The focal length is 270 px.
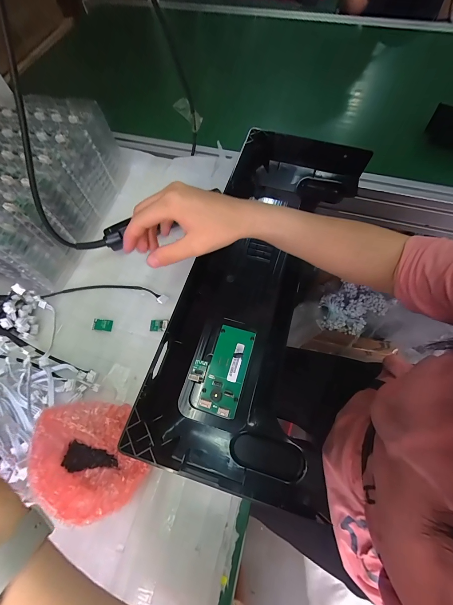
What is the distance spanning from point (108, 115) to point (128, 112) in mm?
100

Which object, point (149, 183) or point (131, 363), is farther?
point (149, 183)

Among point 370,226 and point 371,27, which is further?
point 371,27

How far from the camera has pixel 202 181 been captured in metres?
0.50

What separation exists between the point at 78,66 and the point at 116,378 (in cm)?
134.3

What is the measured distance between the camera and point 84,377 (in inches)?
13.77

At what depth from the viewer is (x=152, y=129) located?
49.83 inches

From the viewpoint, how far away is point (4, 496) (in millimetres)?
189

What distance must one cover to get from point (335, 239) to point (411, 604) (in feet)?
1.04

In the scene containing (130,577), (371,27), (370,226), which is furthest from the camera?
(371,27)

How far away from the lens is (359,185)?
1.668 ft

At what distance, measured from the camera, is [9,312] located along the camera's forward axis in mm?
367

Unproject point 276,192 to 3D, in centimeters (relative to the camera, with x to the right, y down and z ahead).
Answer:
(8.7, -19.1, 47.6)

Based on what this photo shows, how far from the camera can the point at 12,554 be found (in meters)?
0.17

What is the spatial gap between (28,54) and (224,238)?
1382 mm

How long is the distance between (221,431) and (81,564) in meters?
0.18

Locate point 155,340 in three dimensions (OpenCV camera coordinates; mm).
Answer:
(-98, 51, 376)

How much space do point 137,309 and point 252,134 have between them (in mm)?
337

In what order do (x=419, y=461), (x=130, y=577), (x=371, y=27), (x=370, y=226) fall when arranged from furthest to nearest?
(x=371, y=27)
(x=370, y=226)
(x=130, y=577)
(x=419, y=461)

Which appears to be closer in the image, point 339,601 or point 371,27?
point 339,601

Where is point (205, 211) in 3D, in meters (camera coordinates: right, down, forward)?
(-0.020, -0.088, 0.265)

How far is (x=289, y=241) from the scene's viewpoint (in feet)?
1.02

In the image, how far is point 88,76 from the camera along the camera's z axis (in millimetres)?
1121
